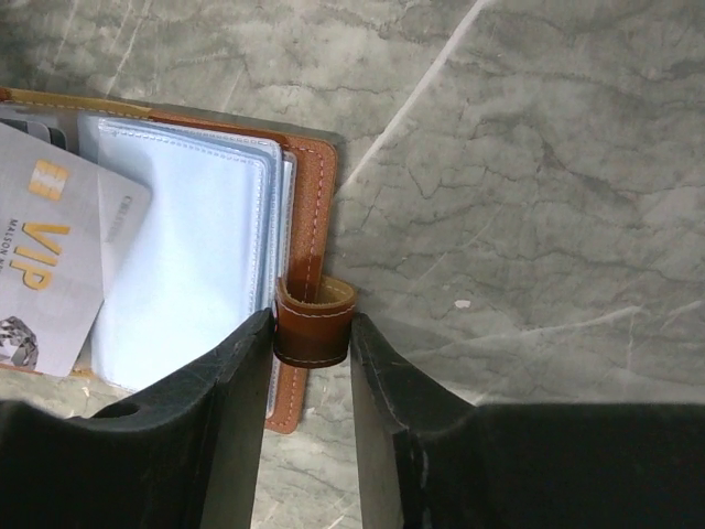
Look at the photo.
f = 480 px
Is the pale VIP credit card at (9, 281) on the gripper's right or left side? left
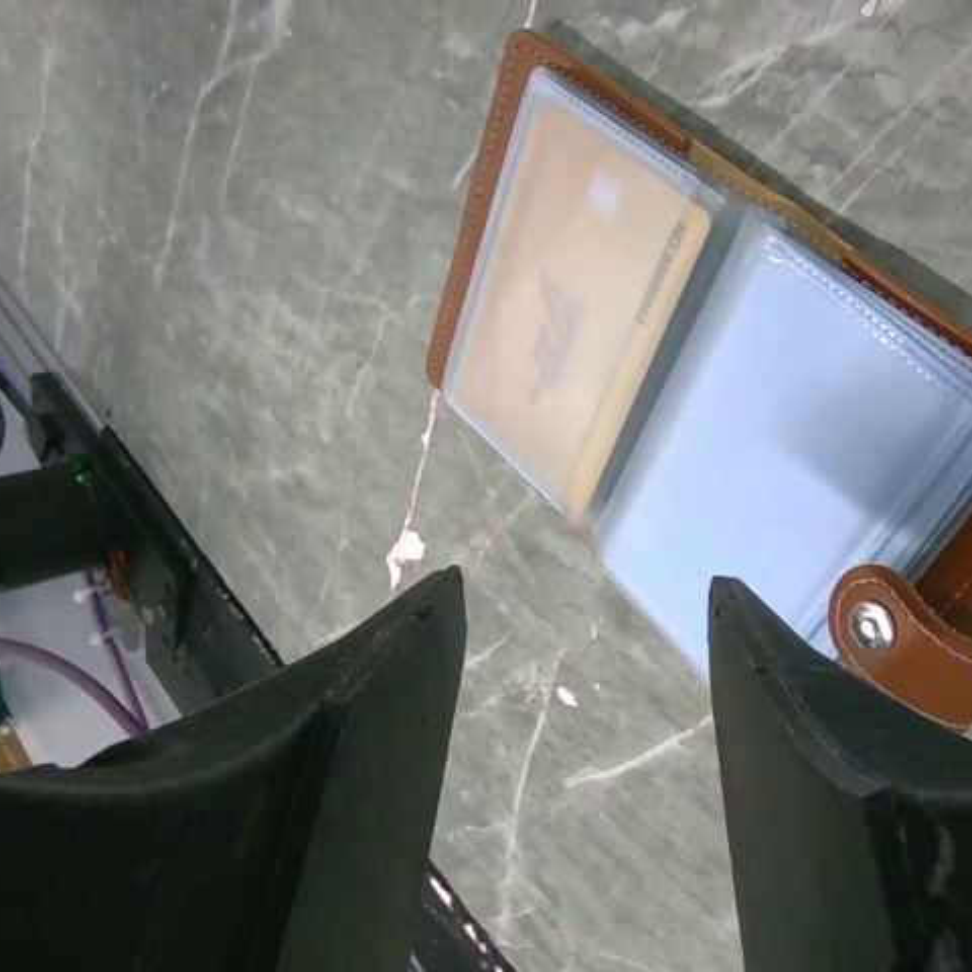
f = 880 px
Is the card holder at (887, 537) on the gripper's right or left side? right
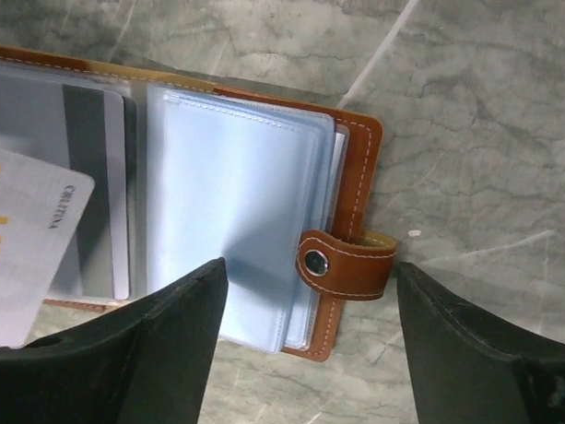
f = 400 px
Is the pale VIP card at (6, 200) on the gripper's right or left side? left
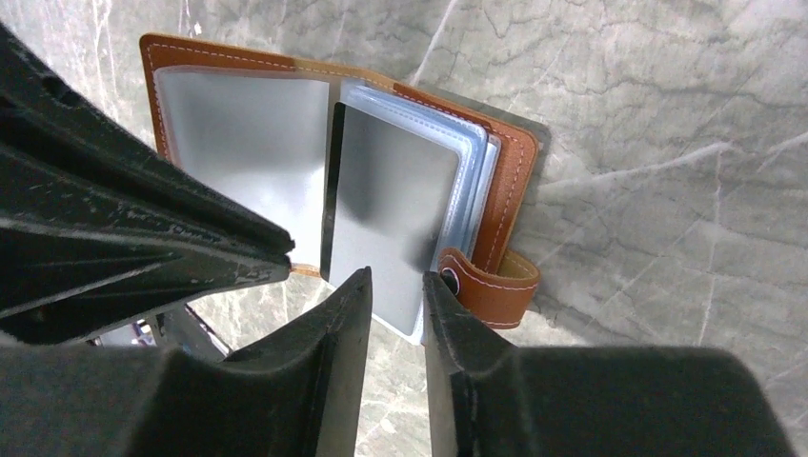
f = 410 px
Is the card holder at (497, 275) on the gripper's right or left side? right
